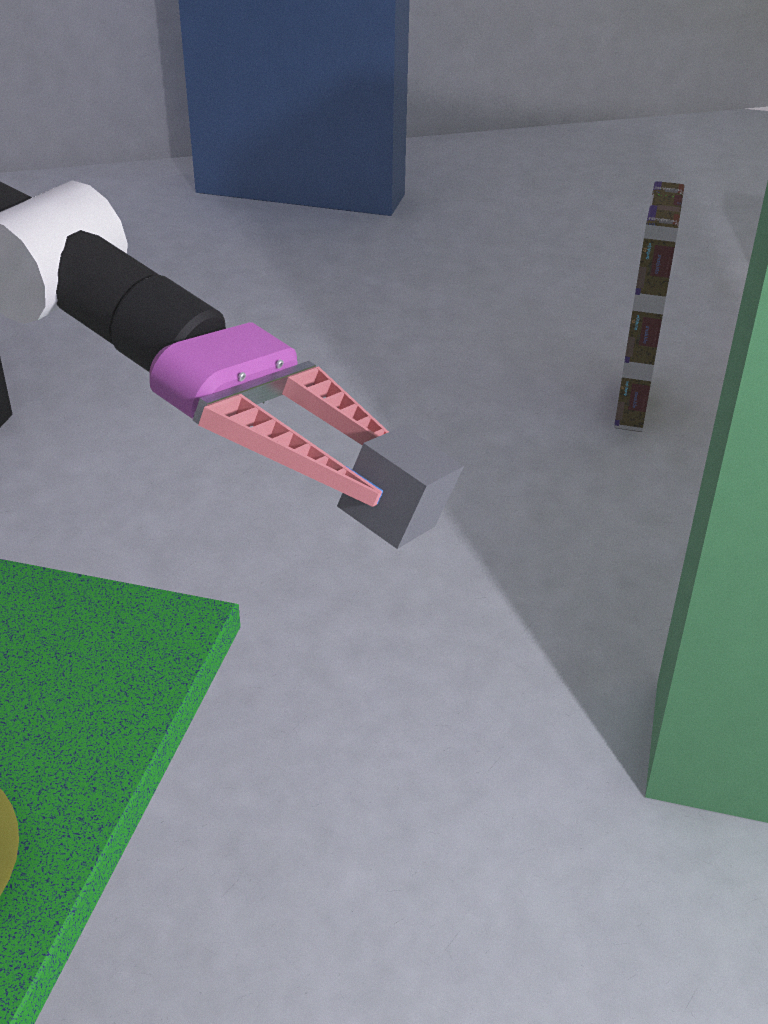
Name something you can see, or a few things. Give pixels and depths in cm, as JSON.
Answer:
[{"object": "cube", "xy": [403, 485], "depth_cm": 56.9}]

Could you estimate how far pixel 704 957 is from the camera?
1.72 m

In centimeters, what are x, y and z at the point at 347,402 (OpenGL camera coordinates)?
(-2.0, 6.0, -64.4)

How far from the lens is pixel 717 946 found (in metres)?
1.73

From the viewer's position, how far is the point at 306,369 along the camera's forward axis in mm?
648

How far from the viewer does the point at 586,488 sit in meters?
2.62

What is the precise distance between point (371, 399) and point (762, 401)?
1.53 m

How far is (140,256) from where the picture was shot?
11.541 feet

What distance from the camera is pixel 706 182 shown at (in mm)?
4022

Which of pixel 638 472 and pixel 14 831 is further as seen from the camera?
pixel 638 472

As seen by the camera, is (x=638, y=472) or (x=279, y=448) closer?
(x=279, y=448)

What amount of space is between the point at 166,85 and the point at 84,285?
3.65m

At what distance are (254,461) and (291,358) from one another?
81.30 inches

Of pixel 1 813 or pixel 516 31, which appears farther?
pixel 516 31

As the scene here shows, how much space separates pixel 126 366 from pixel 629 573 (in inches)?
55.22

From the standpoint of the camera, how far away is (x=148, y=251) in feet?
11.63

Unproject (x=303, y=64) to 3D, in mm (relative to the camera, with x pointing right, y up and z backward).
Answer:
(-242, 1344, -3545)

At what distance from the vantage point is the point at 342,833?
1.88 m
